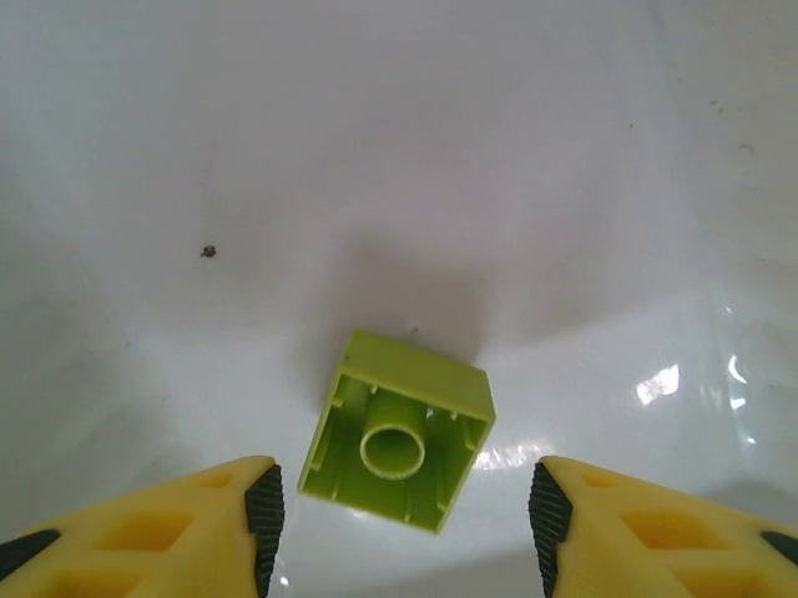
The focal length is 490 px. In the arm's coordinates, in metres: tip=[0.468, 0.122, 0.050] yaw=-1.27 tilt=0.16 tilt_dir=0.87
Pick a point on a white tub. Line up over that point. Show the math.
White tub: pixel (187, 150)
Spot straight below the gripper: (408, 456)
Offset right in the picture ≈ -0.047 m
Offset up in the picture ≈ 0.060 m
Picture right, in the arm's axes = (cos(yaw), sin(yaw)) = (cos(-1.27), sin(-1.27)) = (0.296, -0.955)
Picture up, in the arm's axes = (-sin(yaw), cos(yaw)) = (0.955, 0.296)
Move = offset right × picture right + offset up × picture up = -0.047 × (0.296, -0.955) + 0.060 × (0.955, 0.296) = (0.043, 0.063) m
New position = tip + move = (0.468, 0.122) + (0.043, 0.063) = (0.511, 0.185) m
Length of the move = √(0.043² + 0.063²) = 0.076 m
Lined up already (within 0.02 m)? 0.076 ≥ 0.02, so no
